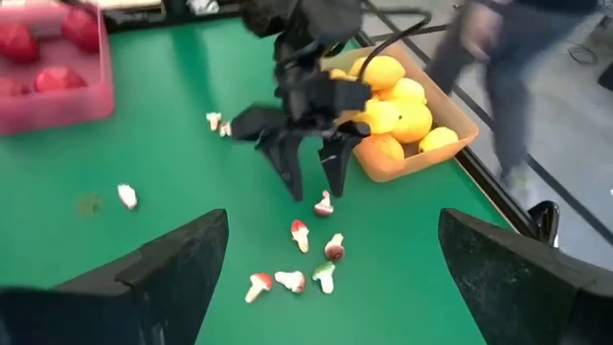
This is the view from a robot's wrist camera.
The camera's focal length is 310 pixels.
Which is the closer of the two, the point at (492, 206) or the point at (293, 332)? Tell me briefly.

Going with the point at (293, 332).

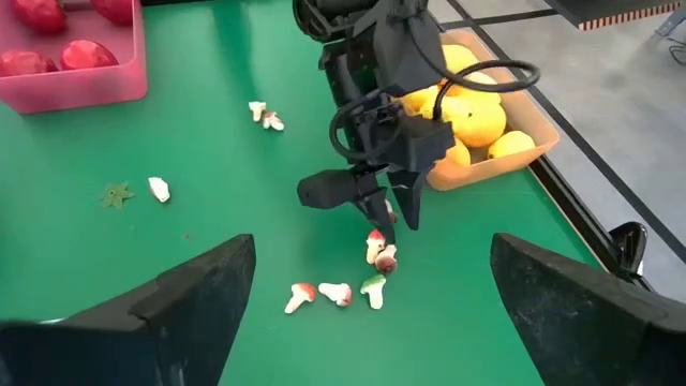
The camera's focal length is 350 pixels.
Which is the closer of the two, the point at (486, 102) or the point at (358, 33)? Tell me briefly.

Going with the point at (358, 33).

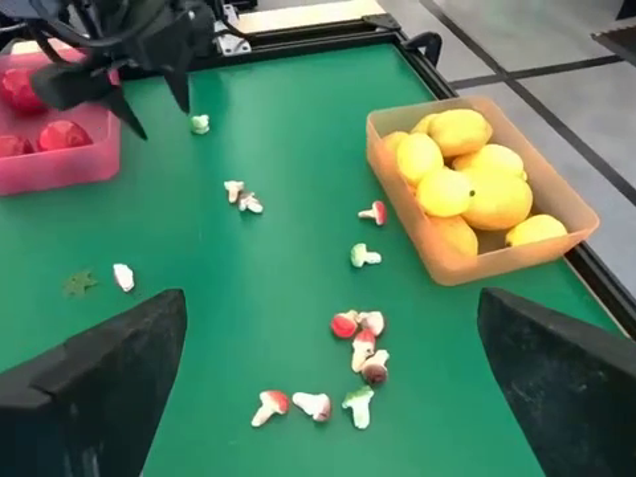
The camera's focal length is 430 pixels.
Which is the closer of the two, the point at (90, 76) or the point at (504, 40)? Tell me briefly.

Going with the point at (90, 76).

